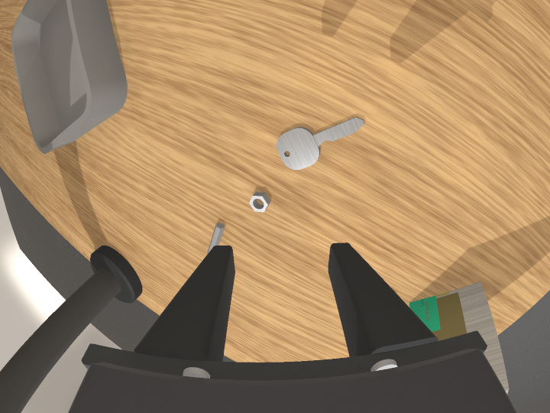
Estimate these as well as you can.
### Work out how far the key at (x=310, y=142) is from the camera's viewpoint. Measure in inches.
Roughly 6.6 inches

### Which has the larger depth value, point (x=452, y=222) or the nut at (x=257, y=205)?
The nut at (x=257, y=205)

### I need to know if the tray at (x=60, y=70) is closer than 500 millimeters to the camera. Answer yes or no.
Yes

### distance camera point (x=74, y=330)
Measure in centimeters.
Roughly 23.4 centimeters

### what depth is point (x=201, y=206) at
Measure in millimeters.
Roughly 226 millimeters

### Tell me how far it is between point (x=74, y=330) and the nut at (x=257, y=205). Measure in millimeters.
Roughly 264 millimeters

